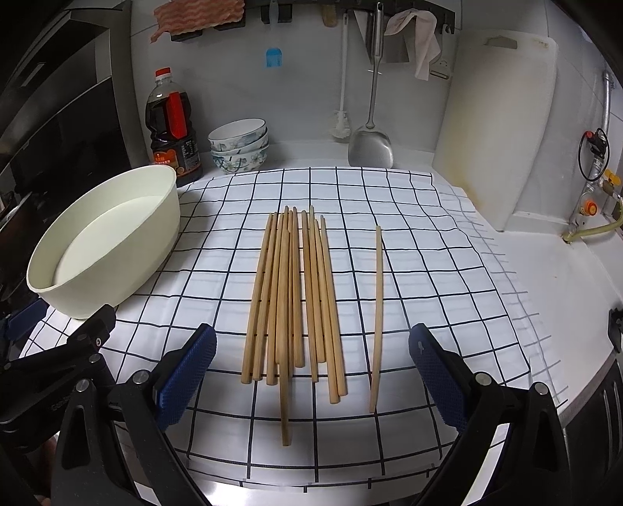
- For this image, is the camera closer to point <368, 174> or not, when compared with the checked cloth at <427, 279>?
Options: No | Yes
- No
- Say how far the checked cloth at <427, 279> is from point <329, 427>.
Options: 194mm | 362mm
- 194mm
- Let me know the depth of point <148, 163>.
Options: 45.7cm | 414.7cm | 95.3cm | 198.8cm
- 45.7cm
